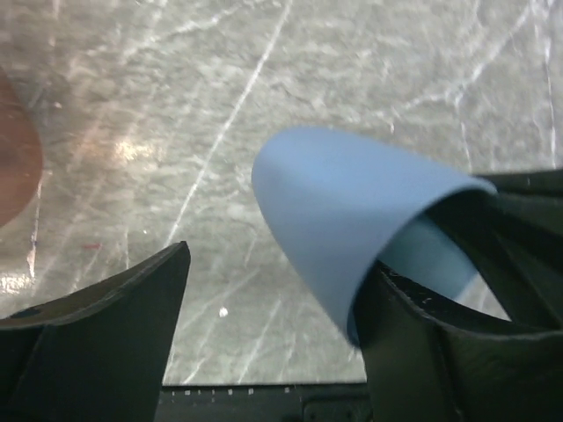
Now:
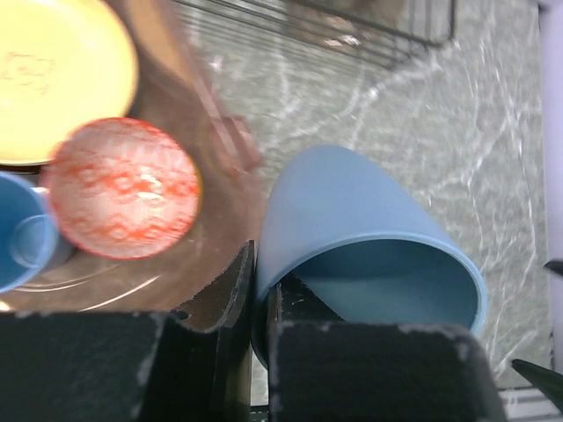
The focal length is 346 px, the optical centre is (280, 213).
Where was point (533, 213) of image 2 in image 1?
[557, 147]
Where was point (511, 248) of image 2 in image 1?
hidden
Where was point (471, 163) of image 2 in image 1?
[463, 74]
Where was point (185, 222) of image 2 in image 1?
out of view
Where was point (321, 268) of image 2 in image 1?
moved
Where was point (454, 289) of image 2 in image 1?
moved
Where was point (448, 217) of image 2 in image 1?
[419, 150]
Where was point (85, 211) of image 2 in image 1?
out of view
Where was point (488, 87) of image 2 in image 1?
out of view
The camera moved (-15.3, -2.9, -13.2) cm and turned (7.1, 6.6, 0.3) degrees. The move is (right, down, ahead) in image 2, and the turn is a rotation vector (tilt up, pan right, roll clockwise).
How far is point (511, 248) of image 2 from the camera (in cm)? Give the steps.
Match in image 1: hidden, so can't triangulate
Depth ≈ 57.4 cm
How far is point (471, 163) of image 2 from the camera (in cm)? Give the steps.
Match in image 1: (463, 74)
Lens distortion: small
Corrected for the turn = (463, 74) rotated by (-7.1, -6.6, -0.3) degrees = (408, 126)
Shift in x = 408 - 471 = -63 px
Pixels from centre = 408 - 280 = 128 px
Depth = (focal length · move right - pixels from centre · move ahead) / shift = (346 · (-15.3) - 128 · (-13.2)) / (-63) = (-5293.8 - (-1689.6)) / (-63) = -3604.2 / (-63) = 57.2 cm
